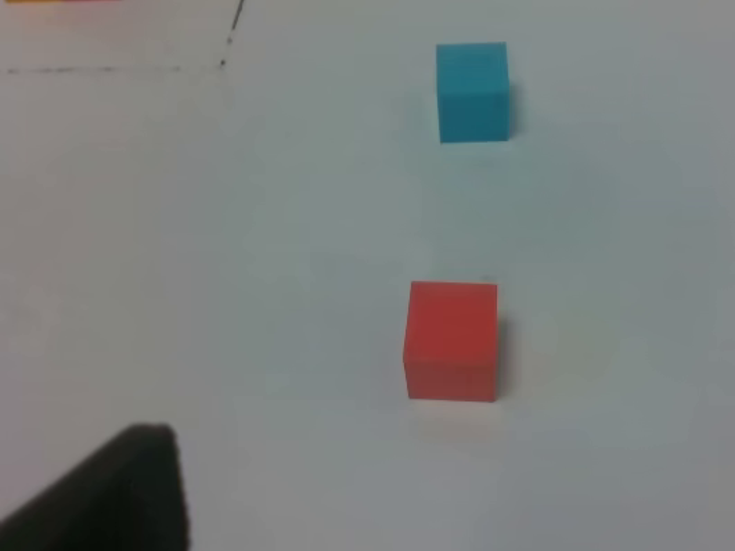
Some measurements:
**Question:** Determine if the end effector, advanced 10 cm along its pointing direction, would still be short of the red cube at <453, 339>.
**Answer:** yes

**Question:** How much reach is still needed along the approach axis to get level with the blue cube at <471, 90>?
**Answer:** roughly 34.2 cm

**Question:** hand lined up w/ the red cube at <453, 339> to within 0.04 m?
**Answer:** no

